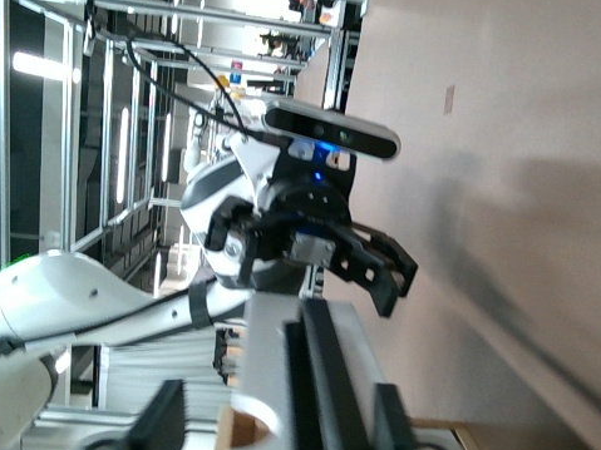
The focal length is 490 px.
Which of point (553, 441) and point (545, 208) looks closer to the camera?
point (553, 441)

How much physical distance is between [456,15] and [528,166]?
26.5cm

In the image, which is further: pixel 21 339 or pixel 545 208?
pixel 21 339

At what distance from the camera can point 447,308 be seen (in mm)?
476

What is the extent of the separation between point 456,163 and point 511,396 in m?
0.239

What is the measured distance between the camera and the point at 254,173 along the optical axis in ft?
1.178

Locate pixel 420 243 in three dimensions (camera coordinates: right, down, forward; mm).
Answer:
(144, 22, 576)

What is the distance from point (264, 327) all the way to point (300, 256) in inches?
4.00

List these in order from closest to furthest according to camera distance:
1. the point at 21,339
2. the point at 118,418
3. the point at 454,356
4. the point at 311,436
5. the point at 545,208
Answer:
the point at 311,436 → the point at 545,208 → the point at 454,356 → the point at 21,339 → the point at 118,418

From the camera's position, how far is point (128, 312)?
0.550m

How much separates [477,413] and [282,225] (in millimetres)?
227

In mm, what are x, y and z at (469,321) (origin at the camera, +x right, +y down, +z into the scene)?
(150, 86, 426)

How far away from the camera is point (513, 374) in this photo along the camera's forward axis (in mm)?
346

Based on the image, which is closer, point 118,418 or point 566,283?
point 566,283

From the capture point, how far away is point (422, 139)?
61.4 cm

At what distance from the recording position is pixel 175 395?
14.7cm

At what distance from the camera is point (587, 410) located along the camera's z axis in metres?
0.268

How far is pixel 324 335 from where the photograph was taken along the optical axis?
0.197m

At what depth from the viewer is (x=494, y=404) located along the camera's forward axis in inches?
14.46

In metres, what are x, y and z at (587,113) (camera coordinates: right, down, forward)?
(0.180, -0.070, 0.298)

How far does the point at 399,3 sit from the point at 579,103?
58.4 cm

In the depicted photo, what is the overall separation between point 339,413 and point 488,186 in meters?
0.321

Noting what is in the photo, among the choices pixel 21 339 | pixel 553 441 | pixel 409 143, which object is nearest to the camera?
pixel 553 441
